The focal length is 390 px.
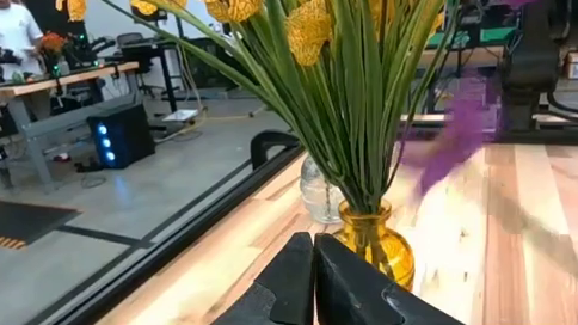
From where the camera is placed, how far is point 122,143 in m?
3.31

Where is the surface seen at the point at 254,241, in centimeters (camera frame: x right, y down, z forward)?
(-4.2, 9.6, 46.2)

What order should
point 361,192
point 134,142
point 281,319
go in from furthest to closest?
1. point 134,142
2. point 361,192
3. point 281,319

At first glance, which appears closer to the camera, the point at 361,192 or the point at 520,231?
the point at 361,192

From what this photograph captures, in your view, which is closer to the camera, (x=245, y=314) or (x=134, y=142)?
(x=245, y=314)

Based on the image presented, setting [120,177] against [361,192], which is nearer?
[361,192]

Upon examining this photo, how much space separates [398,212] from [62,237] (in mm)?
2354

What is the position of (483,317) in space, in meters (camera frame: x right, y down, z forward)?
(0.160, 0.128, 0.315)

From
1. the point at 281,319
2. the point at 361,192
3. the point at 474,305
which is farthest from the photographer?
the point at 474,305

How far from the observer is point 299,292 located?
7.0cm

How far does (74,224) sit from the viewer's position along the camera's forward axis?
7.932ft

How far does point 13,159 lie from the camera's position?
3.17 m

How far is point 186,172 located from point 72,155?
3.738 ft

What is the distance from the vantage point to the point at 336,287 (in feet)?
0.25

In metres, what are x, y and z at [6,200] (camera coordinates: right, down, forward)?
(-2.209, 0.292, 2.908)

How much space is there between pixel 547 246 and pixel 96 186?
3140 millimetres

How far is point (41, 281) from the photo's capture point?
72.70 inches

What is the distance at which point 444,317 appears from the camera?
0.06 meters

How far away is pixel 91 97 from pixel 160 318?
3.81 meters

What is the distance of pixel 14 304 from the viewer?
1.69 meters

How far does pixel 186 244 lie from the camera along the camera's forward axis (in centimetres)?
46.5

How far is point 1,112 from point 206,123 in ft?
6.33

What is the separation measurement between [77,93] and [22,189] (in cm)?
100.1
